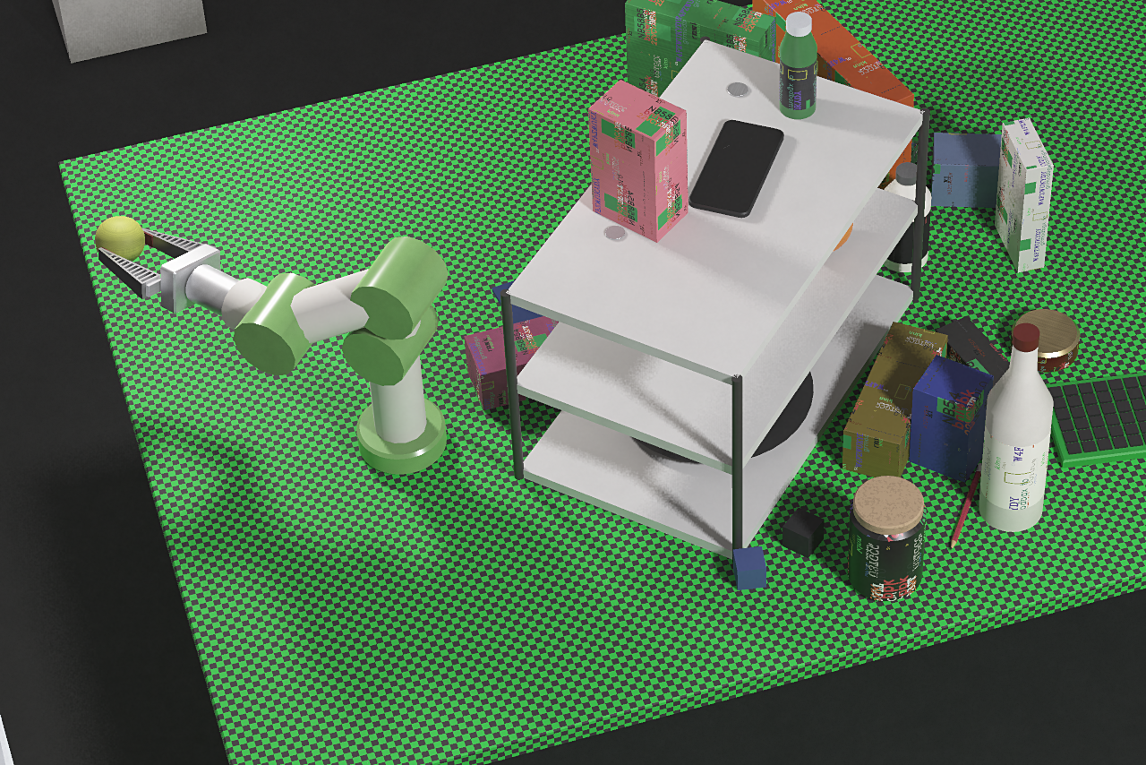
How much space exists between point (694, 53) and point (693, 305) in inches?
20.91

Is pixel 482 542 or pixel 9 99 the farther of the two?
pixel 9 99

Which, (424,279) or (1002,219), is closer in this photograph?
(424,279)

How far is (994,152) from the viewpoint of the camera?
420.1 centimetres

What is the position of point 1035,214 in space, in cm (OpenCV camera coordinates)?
(58.4, -21.2, 408.3)

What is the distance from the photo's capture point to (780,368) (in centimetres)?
382.5

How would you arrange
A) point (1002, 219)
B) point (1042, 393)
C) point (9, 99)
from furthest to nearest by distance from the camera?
point (9, 99)
point (1002, 219)
point (1042, 393)

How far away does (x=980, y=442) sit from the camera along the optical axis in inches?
153.84

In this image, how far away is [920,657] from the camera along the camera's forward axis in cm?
454.2

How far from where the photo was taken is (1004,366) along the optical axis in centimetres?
398.9

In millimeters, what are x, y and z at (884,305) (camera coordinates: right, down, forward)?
(395, -97, 4101)

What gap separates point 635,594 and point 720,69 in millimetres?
662

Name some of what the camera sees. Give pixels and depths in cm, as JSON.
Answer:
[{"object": "box", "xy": [949, 418], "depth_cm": 384.4}, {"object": "block", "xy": [803, 532], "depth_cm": 381.8}]

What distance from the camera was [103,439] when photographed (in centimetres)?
489.0

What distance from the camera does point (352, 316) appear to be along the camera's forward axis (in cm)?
377.1

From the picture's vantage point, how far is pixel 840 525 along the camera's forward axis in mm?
3871

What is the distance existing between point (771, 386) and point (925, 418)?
20.2cm

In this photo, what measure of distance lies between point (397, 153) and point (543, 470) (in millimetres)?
628
